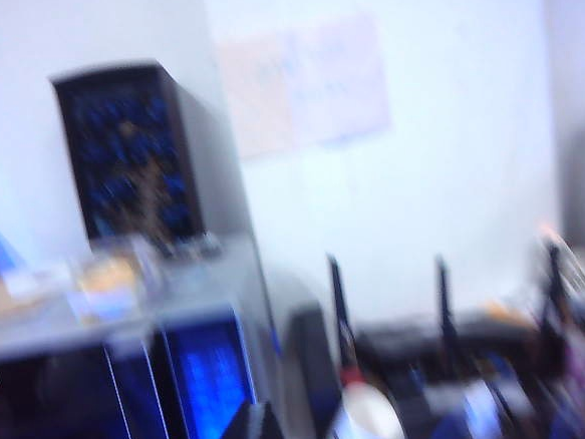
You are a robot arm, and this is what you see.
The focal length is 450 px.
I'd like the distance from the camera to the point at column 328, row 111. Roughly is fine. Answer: roughly 848 mm
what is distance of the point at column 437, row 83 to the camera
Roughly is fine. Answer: roughly 857 mm
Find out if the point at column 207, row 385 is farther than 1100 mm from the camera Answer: no
